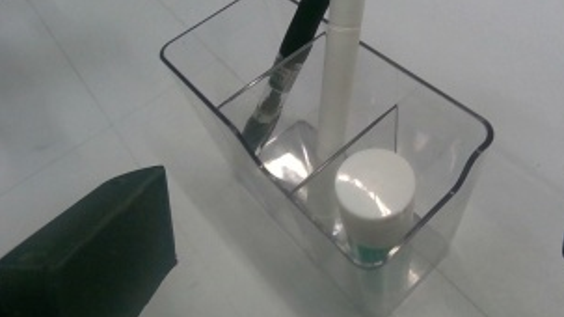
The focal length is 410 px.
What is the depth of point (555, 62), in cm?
27.3
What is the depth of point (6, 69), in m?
0.339
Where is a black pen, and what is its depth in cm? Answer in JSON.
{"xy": [295, 45], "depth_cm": 17.5}
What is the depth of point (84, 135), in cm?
28.9
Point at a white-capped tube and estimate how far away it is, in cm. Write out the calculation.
Position in the image: (375, 189)
Edges: (337, 206), (414, 206)
Span in the image = 414 - 337 = 77 px
True span ~ 2.3 cm
Depth = focal length * true span / span in the image = 410 * 2.3 / 77 = 12.2 cm
